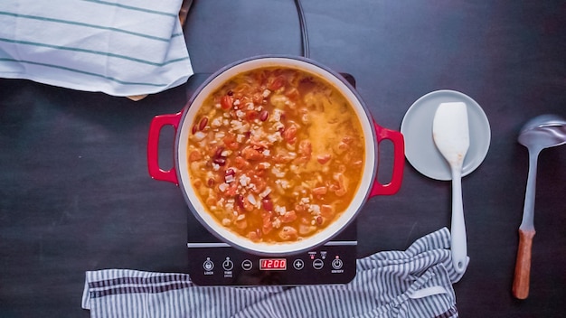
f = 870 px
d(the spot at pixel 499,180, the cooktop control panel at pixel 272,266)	0.42 m
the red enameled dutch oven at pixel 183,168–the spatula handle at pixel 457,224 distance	0.47 m
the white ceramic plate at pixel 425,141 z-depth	1.45 m
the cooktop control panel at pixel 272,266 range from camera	1.39 m
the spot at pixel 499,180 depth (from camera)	1.48 m
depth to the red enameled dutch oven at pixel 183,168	1.32 m
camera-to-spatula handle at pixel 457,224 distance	1.44 m
